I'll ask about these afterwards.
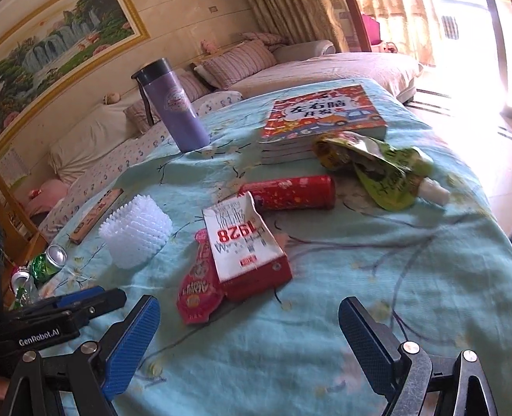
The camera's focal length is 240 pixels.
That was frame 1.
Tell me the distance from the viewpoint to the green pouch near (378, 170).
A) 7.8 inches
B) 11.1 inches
A
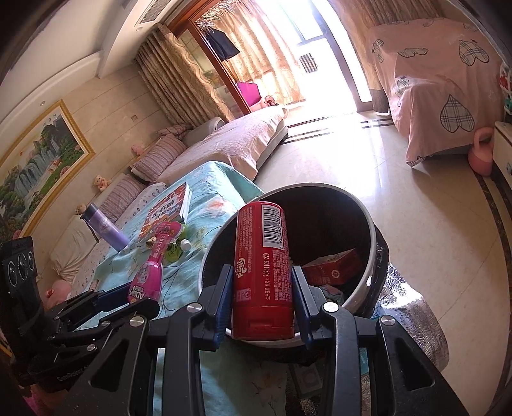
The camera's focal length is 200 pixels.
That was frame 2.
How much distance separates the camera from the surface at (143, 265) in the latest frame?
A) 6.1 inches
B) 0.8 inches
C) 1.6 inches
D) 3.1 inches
A
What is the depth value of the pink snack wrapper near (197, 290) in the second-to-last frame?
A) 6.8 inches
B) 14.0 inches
A
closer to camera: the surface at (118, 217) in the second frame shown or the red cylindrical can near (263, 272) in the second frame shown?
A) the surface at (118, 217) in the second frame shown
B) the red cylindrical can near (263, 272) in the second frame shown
B
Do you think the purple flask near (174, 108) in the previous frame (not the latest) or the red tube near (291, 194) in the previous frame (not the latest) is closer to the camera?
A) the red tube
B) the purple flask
A
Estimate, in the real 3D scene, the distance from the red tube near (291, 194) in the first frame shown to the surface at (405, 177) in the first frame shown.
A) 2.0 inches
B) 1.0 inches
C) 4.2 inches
C
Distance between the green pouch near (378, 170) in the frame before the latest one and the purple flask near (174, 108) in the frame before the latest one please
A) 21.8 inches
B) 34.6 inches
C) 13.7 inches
C
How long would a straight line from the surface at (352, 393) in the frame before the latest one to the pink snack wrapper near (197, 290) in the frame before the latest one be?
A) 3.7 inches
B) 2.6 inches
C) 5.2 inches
C
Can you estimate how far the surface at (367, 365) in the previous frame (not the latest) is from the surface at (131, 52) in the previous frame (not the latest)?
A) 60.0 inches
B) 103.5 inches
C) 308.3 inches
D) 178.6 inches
B
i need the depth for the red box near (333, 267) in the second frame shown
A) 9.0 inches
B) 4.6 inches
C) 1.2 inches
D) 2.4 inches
A
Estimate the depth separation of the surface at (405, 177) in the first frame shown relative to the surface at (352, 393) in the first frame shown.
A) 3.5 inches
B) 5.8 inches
A
